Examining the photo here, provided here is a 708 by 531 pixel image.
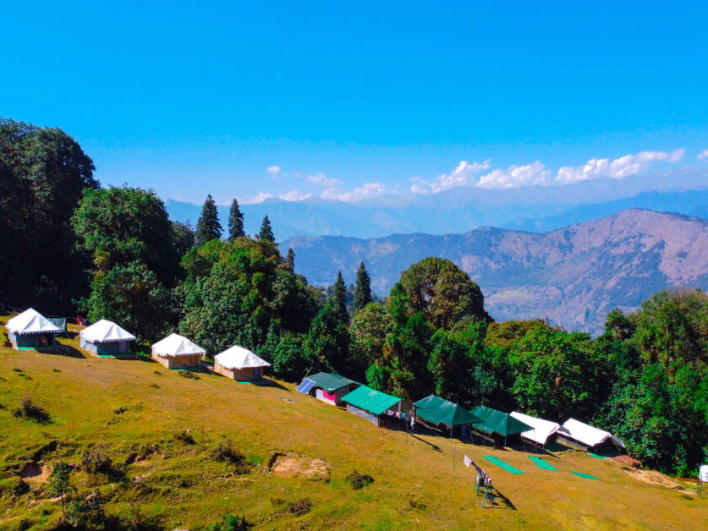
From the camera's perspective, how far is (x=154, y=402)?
29108mm

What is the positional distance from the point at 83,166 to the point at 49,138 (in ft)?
19.8

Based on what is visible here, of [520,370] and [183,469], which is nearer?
[183,469]

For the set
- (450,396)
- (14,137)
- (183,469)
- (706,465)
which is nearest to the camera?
(183,469)

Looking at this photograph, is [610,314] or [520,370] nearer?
[520,370]

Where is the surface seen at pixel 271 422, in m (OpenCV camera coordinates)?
(-5.39, 10.07, 30.57)

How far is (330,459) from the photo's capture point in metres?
27.0

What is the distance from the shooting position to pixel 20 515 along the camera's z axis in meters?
17.7

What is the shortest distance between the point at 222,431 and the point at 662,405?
122 ft

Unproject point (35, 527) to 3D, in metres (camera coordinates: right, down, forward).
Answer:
(-11.80, 9.70, 17.20)

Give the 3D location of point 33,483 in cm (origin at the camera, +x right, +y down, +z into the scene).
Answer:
(-1352, 918, 1947)

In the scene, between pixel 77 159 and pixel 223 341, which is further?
pixel 77 159

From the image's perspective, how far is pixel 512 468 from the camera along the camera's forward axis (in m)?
33.1

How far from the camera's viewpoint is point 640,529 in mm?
25798

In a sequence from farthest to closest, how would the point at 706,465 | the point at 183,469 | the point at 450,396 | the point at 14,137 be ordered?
the point at 14,137
the point at 450,396
the point at 706,465
the point at 183,469

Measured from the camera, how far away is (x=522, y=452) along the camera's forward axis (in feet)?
130

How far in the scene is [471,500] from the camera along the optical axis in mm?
25709

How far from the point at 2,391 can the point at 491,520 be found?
2656cm

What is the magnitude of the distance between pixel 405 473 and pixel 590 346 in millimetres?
33803

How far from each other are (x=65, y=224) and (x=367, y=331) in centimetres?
4293

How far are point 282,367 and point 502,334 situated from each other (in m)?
31.8

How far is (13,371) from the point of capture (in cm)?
2826

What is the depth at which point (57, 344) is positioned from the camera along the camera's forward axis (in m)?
38.1
